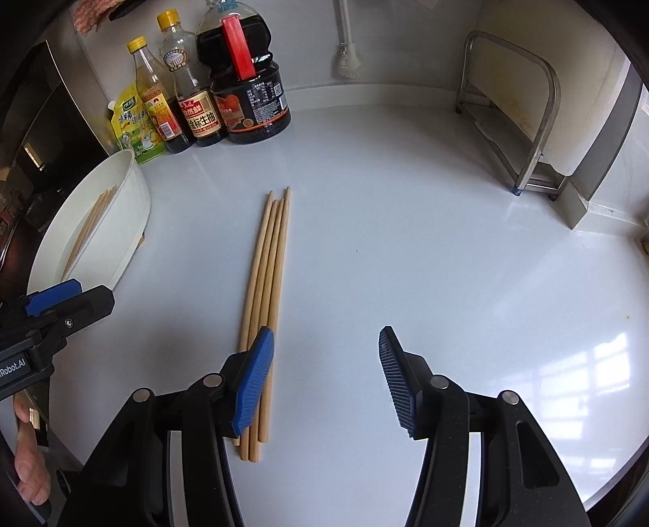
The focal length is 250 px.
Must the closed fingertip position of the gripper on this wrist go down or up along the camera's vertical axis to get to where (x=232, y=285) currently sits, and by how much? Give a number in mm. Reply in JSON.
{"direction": "up", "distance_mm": 28}

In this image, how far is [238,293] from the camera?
204 mm

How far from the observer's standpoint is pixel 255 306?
191 mm

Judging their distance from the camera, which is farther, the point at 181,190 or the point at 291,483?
the point at 181,190

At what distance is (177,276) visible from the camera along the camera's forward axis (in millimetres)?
222

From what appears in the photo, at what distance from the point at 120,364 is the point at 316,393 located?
0.209 metres

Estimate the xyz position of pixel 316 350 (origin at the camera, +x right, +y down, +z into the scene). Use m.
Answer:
(-0.007, 0.053, 0.176)

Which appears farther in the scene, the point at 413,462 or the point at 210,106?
the point at 210,106

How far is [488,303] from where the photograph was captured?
0.570 ft

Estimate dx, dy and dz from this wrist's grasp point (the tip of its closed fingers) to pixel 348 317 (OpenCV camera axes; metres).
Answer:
(0.016, -0.006, 0.055)

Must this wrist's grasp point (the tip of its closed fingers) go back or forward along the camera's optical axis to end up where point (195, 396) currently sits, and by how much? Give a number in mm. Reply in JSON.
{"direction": "back", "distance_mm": 62}

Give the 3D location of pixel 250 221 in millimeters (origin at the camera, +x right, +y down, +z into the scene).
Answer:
(-77, -56, 242)

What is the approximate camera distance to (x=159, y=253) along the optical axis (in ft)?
0.792

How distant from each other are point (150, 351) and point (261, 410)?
0.127 meters

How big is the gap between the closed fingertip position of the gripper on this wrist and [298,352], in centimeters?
5.5

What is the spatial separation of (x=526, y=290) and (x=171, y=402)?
260mm

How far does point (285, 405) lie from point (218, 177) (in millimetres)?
283

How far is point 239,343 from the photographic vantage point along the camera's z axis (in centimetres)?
18.1

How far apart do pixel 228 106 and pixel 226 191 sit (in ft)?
0.421

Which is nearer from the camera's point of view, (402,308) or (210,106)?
(402,308)

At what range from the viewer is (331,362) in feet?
0.559

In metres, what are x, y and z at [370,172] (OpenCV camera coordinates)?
(0.049, -0.115, 0.256)

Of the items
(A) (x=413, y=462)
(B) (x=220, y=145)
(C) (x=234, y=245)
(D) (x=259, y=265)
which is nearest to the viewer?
(A) (x=413, y=462)

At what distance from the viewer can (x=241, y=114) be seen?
271 mm

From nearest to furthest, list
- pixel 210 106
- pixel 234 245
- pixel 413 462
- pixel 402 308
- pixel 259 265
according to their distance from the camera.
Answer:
pixel 413 462
pixel 402 308
pixel 259 265
pixel 234 245
pixel 210 106

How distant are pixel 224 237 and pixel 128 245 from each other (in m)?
0.129

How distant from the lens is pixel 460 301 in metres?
0.178
